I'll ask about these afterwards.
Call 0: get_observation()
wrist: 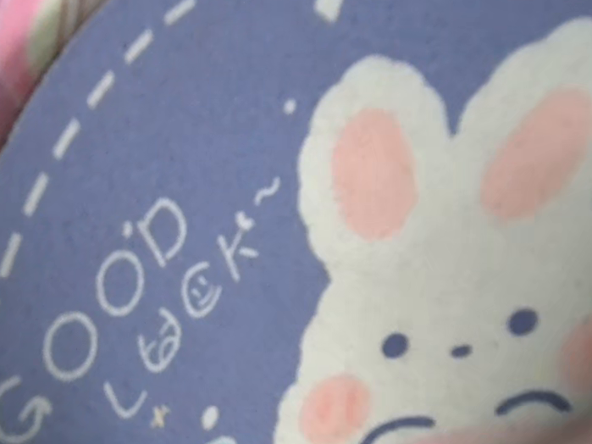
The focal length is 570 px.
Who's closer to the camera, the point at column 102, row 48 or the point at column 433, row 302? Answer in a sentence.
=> The point at column 102, row 48 and the point at column 433, row 302 differ in depth, and the closer of them is the point at column 102, row 48.
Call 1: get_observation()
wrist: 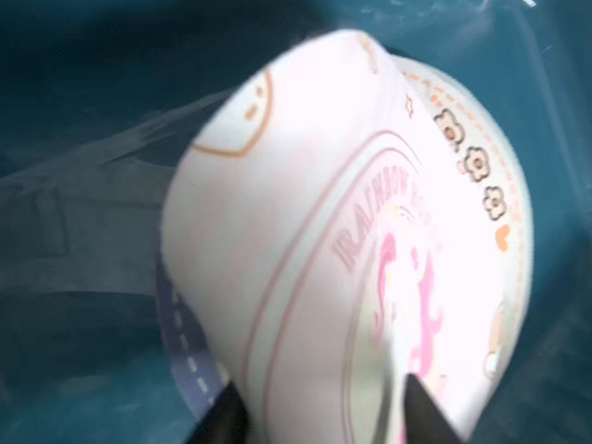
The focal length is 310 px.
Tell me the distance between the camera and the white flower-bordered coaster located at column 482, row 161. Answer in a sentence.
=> The depth of the white flower-bordered coaster located at column 482, row 161 is 5.8 in.
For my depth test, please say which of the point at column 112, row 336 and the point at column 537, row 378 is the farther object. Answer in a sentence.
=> Between the point at column 112, row 336 and the point at column 537, row 378, the more distant from the lens is the point at column 537, row 378.
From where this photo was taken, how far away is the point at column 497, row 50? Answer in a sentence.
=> From the lens, the point at column 497, row 50 is about 6.6 in away.
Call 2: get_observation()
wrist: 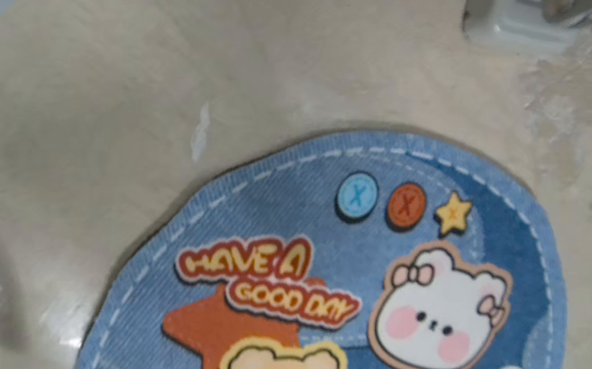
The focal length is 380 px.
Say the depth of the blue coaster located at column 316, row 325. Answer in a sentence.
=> The camera sees the blue coaster located at column 316, row 325 at a depth of 5.0 in.
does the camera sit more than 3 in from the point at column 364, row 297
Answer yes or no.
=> yes
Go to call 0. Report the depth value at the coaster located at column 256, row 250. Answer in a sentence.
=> Judging by eye, the coaster located at column 256, row 250 is 3.7 in from the camera.
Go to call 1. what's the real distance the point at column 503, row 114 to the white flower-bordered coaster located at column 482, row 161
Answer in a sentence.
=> The real-world distance between the point at column 503, row 114 and the white flower-bordered coaster located at column 482, row 161 is approximately 1.8 in.
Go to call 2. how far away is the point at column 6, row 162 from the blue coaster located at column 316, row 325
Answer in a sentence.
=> The blue coaster located at column 316, row 325 and the point at column 6, row 162 are 4.0 in apart.
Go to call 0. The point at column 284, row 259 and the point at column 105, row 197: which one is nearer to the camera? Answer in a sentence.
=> Of the point at column 284, row 259 and the point at column 105, row 197, the shallower in depth is the point at column 105, row 197.
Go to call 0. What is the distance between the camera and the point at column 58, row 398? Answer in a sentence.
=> The z-distance from the camera to the point at column 58, row 398 is 2.9 in.
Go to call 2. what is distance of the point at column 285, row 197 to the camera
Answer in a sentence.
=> The point at column 285, row 197 appears at a camera distance of 4.4 in.
